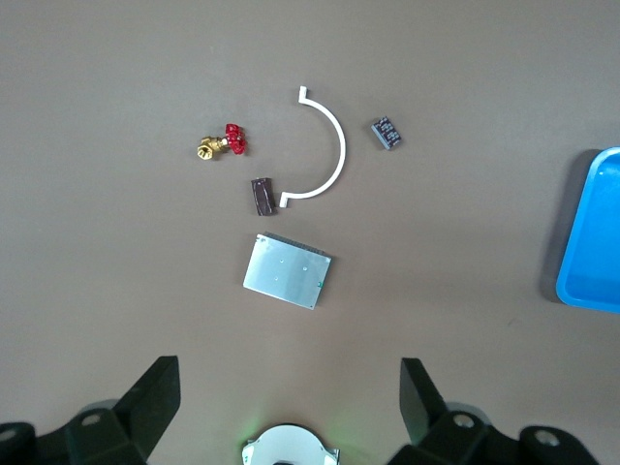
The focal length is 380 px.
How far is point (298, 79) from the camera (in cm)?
61.6
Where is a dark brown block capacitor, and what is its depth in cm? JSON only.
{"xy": [263, 196], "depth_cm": 63.4}
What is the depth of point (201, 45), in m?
0.615
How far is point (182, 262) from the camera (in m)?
0.692
